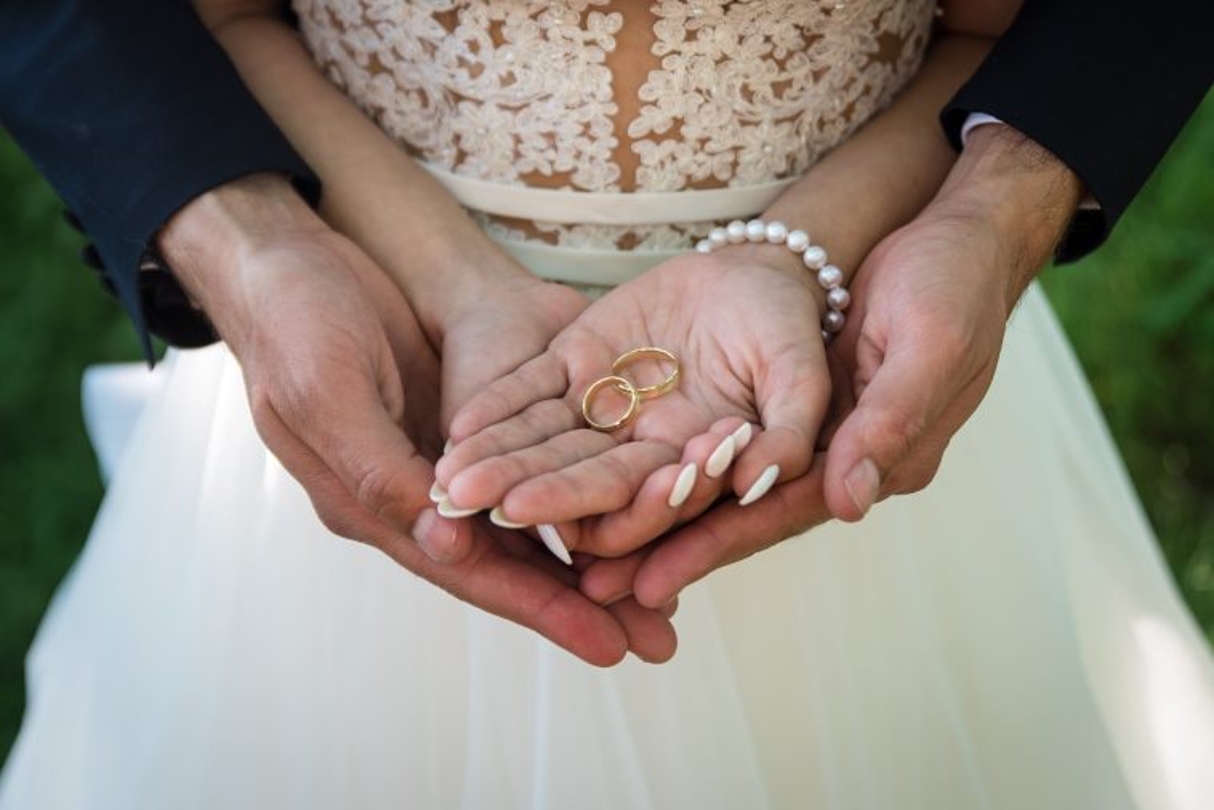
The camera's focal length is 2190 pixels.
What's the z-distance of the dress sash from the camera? about 0.801 m
